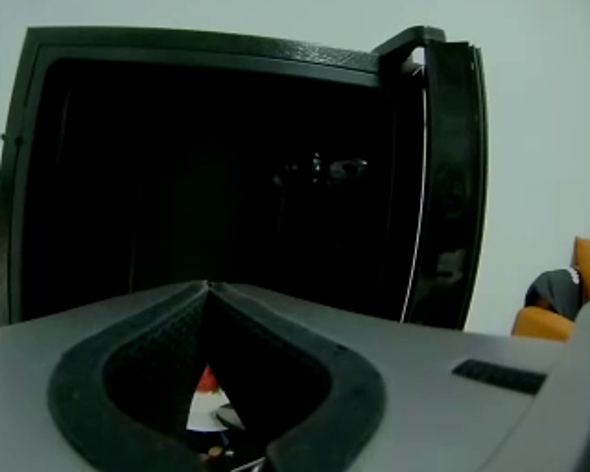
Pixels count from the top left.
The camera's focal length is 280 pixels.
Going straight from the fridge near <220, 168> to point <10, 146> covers 36.5 cm.
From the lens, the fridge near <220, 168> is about 49.2 cm away.
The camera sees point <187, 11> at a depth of 57.5 cm.
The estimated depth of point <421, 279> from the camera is 23.9 cm.
